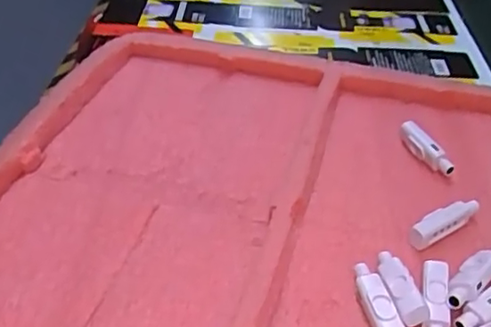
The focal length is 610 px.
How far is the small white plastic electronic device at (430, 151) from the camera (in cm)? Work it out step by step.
Edges: (400, 125), (451, 174)
Real size ≈ 5.3 cm
Apparent size = √((451 - 400)² + (174 - 125)²) = 71 px
Depth = focal length × real size / apparent size = 610 × 5.3 / 71 = 45.5 cm
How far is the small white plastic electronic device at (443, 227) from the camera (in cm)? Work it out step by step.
Edges: (409, 241), (477, 201)
Real size ≈ 5.2 cm
Apparent size = √((477 - 409)² + (241 - 201)²) = 79 px
Depth = focal length × real size / apparent size = 610 × 5.2 / 79 = 40.2 cm
